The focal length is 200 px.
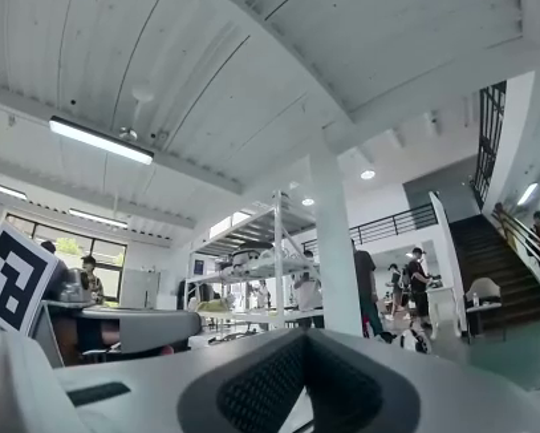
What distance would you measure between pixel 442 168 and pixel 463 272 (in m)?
4.418

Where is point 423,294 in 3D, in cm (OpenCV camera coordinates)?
(245.6, 127.0, 250.5)

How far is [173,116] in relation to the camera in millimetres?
1824

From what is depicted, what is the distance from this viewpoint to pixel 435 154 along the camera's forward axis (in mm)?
4936

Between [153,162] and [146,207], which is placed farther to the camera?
[146,207]

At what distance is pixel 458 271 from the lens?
6.031 feet

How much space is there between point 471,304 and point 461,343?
0.488m

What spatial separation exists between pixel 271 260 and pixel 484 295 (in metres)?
2.519

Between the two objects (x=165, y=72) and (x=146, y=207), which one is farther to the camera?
(x=146, y=207)

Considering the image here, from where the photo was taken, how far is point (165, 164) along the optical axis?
227.3cm

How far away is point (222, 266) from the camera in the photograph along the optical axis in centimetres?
205.6

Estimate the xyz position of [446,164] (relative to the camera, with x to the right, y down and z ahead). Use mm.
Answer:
(5380, -1735, 4652)

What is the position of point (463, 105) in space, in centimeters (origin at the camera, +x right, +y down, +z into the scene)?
(527.5, -329.5, 364.0)

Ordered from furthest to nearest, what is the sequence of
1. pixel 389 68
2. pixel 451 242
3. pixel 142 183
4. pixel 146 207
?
pixel 146 207, pixel 142 183, pixel 451 242, pixel 389 68

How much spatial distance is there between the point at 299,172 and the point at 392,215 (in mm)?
5050

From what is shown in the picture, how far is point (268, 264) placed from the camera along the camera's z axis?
4.559ft

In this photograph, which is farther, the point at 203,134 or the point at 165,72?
the point at 203,134

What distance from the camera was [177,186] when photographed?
299.9 cm

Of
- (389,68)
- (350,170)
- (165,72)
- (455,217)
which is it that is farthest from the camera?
(350,170)

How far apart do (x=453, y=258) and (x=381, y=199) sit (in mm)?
4597

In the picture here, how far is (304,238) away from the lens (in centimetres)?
621.8

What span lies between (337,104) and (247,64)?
790mm

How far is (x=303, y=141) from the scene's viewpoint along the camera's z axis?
212.1 centimetres
